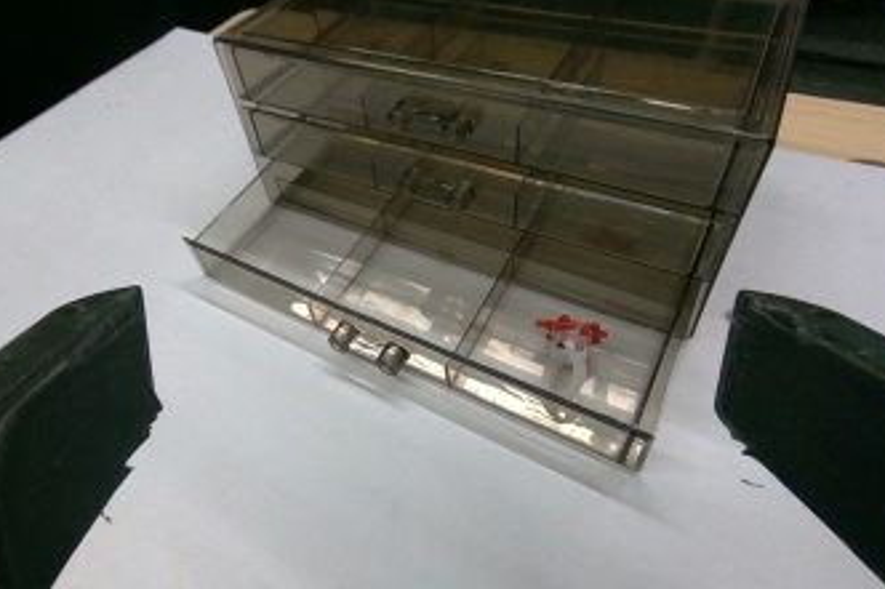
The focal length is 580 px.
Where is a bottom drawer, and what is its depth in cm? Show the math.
Position in the image: (489, 310)
Endpoints: (200, 235), (662, 373)
Span in the image = √((662 − 200)² + (373 − 235)²) = 482 px
Actual span ≈ 22.6 cm
Distance = focal length × actual span ÷ span in the image = 580 × 22.6 ÷ 482 = 27.2 cm
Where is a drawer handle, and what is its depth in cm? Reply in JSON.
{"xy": [411, 115], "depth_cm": 24.0}
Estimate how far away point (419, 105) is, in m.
0.23
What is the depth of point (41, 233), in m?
0.36
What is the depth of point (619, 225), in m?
0.22
